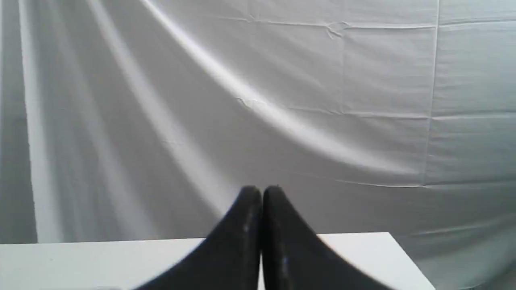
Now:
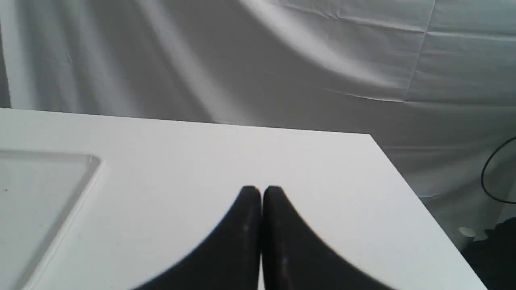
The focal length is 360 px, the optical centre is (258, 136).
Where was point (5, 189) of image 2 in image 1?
out of view
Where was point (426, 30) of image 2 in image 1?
[430, 115]
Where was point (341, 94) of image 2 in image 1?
[356, 184]
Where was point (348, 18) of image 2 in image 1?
[352, 113]
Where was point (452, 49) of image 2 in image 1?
[460, 131]
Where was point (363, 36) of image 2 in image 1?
[369, 128]
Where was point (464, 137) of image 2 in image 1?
[491, 216]
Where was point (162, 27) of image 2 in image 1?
[179, 139]
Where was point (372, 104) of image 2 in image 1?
[389, 191]
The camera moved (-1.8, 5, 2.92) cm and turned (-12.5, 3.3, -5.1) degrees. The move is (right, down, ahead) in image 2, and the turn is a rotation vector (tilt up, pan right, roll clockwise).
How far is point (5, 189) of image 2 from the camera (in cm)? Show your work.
Match in image 1: out of view, so can't triangulate
Estimated depth ≈ 43.2 cm
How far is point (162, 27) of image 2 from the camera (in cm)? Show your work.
Match in image 1: (179, 139)
Lens distortion: small
With the camera's turn undone = (179, 139) rotated by (12.5, -3.3, 5.1) degrees = (158, 50)
Shift in y = 50 − 27 = 23 px
Pixels from centre = 50 − 136 = -86 px
Depth = (focal length × move down − pixels from centre × move ahead) / shift = (360 × 5 − (-86) × 2.92) / 23 = (1800 − (-251.12)) / 23 = 2051.12 / 23 = 89.2 cm
